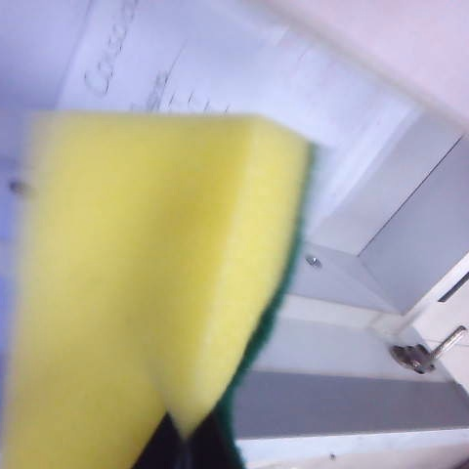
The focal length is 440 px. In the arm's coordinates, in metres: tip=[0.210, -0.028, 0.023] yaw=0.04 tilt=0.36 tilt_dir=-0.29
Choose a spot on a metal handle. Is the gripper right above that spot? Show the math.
Metal handle: at (422, 353)
Spot straight below the gripper: (107, 114)
Gap right in the image ≈ 0.179 m
Gap up in the image ≈ -0.169 m
Image right, in the arm's axes = (cos(yaw), sin(yaw)) = (cos(0.04), sin(0.04)) = (0.999, 0.040)
Image up, in the arm's axes = (-sin(yaw), cos(yaw)) = (-0.040, 0.999)
Move = gap right * image right + gap up * image up = 0.179 * (0.999, 0.040) + (-0.169) * (-0.040, 0.999) = (0.186, -0.162) m
Target = tip + move = (0.210, -0.028) + (0.186, -0.162) = (0.396, -0.190) m
Length of the move = sqrt(0.186^2 + (-0.162)^2) = 0.247 m
Lined up (within 0.02 m)? 0.247 >= 0.02, so no
